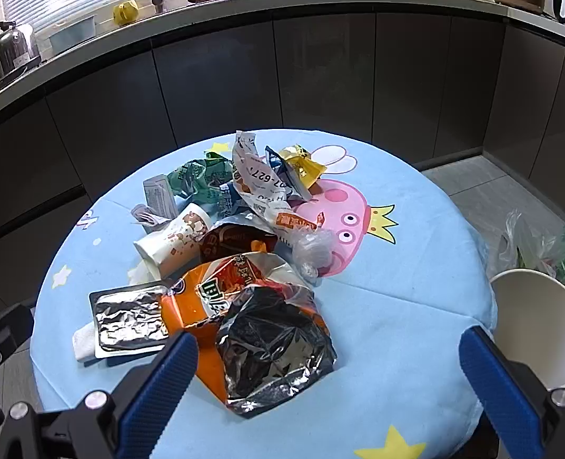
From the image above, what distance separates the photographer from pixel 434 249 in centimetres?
31.4

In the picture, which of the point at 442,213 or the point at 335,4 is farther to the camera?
the point at 335,4

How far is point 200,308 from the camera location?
265 millimetres

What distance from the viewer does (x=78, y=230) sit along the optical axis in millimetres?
430

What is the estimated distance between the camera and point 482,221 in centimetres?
108.2

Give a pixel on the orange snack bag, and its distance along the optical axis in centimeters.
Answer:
(245, 305), 21.2 centimeters

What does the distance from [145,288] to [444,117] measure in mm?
1307

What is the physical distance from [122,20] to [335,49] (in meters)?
0.823

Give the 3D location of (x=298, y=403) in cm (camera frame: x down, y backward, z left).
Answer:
(13.5, -22.7, -0.9)

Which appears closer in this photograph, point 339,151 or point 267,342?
point 267,342

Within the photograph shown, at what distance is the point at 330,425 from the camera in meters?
0.209

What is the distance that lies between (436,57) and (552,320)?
101.1 centimetres

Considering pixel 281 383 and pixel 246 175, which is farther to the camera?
pixel 246 175

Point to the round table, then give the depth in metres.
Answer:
(277,457), 0.195 metres

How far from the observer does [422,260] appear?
0.307 meters

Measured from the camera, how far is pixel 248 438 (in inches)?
8.25

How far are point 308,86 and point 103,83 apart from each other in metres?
0.608

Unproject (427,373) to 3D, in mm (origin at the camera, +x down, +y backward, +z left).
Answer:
(116, -222, -113)

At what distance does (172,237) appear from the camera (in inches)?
12.03
